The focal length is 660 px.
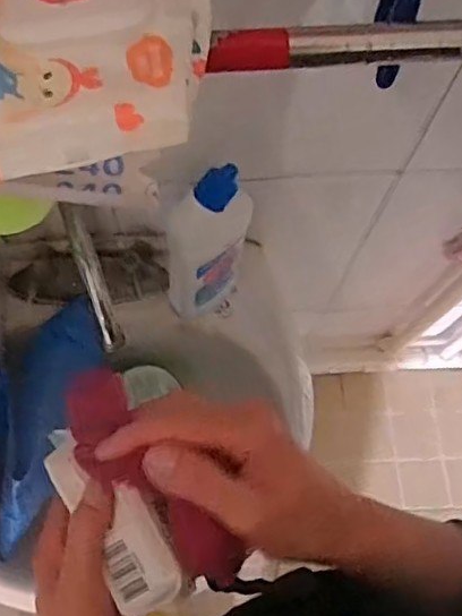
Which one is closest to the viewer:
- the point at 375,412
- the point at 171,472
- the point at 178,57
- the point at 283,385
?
the point at 178,57

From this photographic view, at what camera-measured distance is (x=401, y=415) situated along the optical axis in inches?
58.25

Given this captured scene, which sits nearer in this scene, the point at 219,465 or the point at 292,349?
the point at 219,465

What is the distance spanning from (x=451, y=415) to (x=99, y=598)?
4.069 ft

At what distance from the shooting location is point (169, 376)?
2.581 ft

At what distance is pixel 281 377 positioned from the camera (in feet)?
2.368

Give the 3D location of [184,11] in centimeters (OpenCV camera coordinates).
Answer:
(-1.9, -12.3, 27.0)

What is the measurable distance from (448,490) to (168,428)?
1.220 m

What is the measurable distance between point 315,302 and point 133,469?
2.370ft

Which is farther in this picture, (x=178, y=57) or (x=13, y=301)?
(x=13, y=301)

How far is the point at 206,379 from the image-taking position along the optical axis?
76.5 centimetres

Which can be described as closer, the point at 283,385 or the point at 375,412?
the point at 283,385

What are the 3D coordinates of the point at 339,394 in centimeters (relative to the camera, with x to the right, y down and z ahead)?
(23.7, 19.1, 149.0)

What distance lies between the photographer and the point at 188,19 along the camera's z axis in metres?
0.270

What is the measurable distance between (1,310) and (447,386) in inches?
43.31

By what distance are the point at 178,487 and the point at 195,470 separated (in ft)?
0.041

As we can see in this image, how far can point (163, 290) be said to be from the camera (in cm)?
74.7

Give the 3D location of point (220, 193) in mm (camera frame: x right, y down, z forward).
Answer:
(-9, -96, 551)

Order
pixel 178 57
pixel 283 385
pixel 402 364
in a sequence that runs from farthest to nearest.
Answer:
pixel 402 364 → pixel 283 385 → pixel 178 57

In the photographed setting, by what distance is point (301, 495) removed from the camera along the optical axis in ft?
1.197

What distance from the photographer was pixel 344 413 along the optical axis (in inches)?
58.54

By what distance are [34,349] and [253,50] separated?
50.9 cm

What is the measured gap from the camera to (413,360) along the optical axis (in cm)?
126.0
